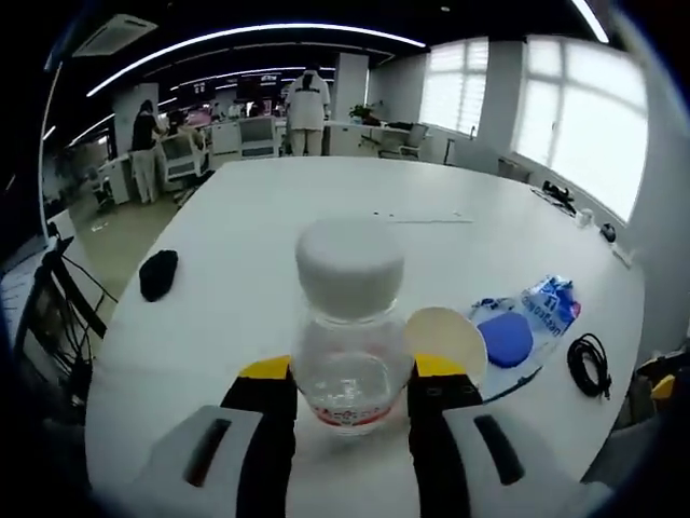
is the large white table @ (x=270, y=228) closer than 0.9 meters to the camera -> yep
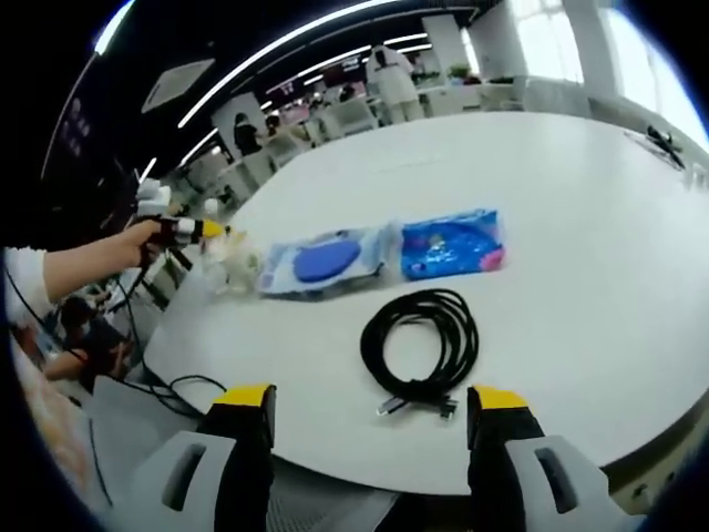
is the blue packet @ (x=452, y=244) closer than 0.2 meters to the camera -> nope
